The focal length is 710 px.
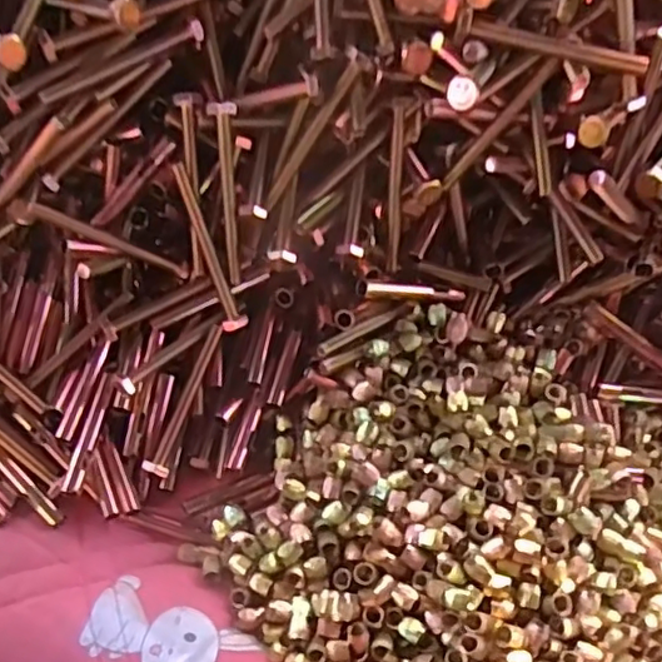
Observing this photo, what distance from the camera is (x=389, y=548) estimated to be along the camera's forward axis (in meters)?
0.390

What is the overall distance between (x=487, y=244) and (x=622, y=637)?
10.66 inches

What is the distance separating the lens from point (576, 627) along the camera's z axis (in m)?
0.365

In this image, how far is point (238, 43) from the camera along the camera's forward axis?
1.582ft

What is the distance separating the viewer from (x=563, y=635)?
1.173 ft

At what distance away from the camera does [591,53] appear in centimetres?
43.1

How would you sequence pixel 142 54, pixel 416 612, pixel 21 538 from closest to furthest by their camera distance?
pixel 416 612 → pixel 21 538 → pixel 142 54

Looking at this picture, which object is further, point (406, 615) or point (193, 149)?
point (193, 149)

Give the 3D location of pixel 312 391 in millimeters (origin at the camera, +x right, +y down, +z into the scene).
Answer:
(-13, 42, 469)

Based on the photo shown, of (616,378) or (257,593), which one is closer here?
(257,593)

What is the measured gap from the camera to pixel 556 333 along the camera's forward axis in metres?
0.495

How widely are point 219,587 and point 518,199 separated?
0.327m

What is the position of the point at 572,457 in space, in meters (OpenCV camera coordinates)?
(0.140, 0.076, 0.421)

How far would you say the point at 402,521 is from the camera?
0.394 meters

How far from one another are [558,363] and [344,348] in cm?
14.0

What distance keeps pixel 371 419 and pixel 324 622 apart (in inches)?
4.99

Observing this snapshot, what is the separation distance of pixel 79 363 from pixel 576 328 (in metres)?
0.334

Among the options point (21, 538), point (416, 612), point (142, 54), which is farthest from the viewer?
point (142, 54)

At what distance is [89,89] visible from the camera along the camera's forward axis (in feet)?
1.435

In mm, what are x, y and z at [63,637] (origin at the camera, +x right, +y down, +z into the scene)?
(-157, 180, 379)

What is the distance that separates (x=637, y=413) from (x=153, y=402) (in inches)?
12.40

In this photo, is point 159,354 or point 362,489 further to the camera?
point 159,354

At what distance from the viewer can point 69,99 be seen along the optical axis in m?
0.433
